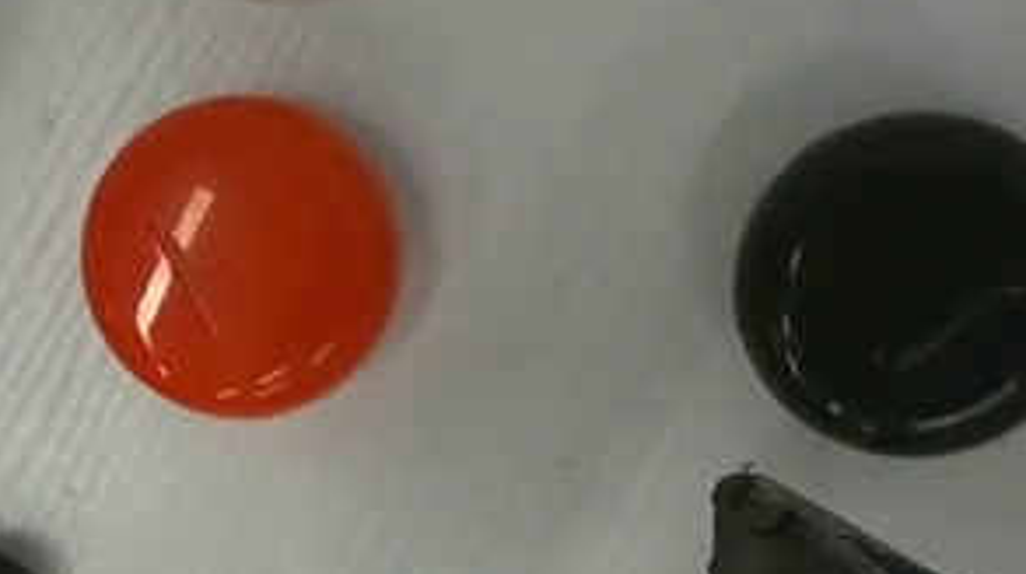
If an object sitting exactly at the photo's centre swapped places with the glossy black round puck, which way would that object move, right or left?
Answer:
right
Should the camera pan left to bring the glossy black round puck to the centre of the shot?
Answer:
no
